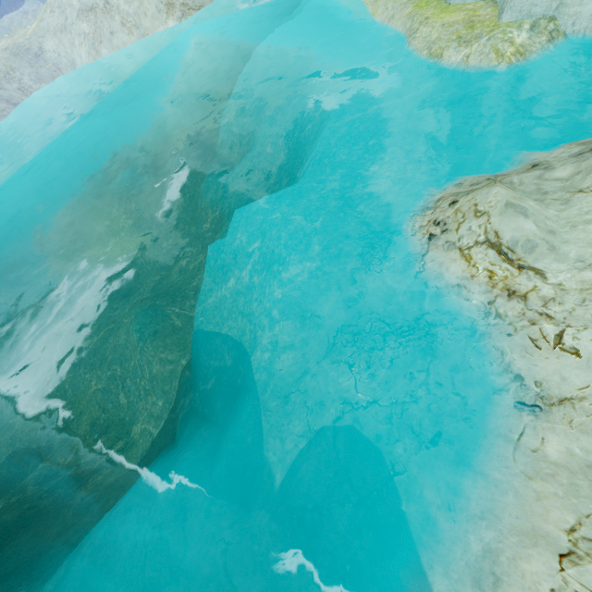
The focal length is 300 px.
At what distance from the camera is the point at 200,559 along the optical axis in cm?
507

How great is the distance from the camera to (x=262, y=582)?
4.53m

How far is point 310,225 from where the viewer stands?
7641 millimetres

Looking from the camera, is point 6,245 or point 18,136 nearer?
point 6,245

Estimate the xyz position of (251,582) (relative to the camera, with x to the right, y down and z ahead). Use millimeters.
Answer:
(-696, 4443, 4594)

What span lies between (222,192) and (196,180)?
541 cm

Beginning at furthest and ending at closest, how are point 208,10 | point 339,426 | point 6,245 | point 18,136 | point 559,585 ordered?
point 208,10
point 18,136
point 6,245
point 339,426
point 559,585

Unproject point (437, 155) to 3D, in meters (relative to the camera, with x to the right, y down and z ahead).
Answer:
(3.67, -3.64, 7.69)

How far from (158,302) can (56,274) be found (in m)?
10.9

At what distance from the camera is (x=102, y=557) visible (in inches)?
222

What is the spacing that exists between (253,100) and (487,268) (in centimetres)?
1782

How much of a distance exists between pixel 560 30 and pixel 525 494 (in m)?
12.0

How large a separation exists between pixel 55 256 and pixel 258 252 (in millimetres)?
19602

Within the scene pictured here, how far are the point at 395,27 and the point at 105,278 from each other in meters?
21.2

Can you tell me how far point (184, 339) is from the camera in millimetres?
12836

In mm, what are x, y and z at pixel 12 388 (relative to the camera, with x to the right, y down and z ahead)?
(-17375, 5641, 18141)

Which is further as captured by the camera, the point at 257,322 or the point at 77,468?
the point at 77,468

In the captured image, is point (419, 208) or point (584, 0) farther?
point (584, 0)

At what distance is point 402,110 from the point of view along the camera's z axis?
9.27m

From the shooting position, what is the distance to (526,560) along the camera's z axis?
319 centimetres

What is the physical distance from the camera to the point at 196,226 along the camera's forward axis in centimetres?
1992

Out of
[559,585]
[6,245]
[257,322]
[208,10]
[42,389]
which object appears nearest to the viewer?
[559,585]

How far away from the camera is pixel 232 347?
8.50 m
